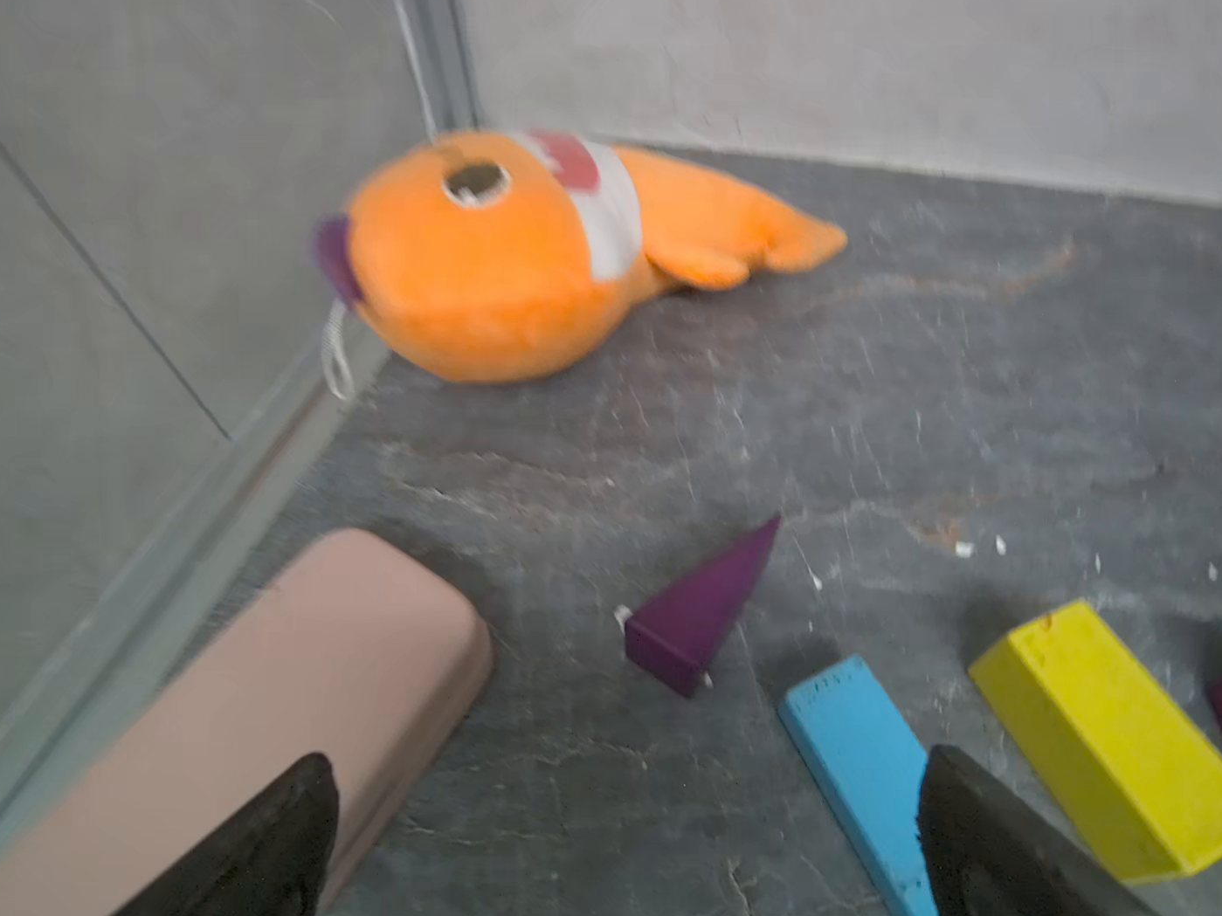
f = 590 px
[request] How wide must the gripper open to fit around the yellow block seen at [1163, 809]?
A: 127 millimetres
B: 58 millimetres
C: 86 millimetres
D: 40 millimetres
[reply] D
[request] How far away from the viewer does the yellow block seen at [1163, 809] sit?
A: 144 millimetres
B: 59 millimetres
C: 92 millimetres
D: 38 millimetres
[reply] A
